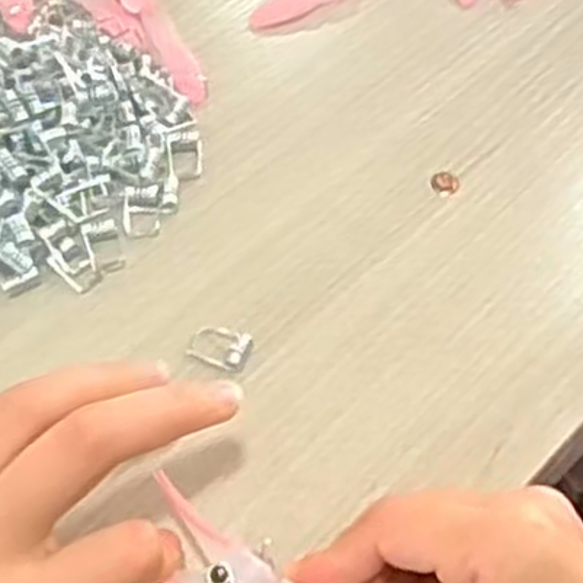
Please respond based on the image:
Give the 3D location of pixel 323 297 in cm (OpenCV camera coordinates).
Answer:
(1.3, 0.2, 38.6)

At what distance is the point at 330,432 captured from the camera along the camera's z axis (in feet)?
1.168

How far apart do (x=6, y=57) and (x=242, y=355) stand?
17.3 centimetres

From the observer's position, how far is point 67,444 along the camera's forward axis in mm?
255

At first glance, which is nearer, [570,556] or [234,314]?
[570,556]

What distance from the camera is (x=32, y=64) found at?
42.2 centimetres

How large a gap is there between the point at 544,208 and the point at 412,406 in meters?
0.110

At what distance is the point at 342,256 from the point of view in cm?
39.6

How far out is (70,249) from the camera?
38.6 centimetres

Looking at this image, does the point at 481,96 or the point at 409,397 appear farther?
the point at 481,96

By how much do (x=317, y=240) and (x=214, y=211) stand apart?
0.044 meters

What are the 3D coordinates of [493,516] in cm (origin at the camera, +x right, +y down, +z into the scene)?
(5.5, 6.1, 26.6)

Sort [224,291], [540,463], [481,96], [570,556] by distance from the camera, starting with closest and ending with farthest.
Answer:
[570,556] → [540,463] → [224,291] → [481,96]

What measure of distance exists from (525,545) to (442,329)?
13.1 centimetres

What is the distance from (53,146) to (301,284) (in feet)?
0.382

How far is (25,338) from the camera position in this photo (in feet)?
1.212

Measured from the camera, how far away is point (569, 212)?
40.6cm

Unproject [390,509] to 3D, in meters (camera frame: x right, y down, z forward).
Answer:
(0.028, 0.063, 0.280)

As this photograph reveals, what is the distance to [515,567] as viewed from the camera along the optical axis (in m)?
0.257

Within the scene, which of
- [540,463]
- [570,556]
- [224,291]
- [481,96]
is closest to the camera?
[570,556]

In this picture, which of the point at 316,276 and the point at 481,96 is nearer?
the point at 316,276

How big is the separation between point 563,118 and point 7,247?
0.801 feet

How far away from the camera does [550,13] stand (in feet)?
1.558
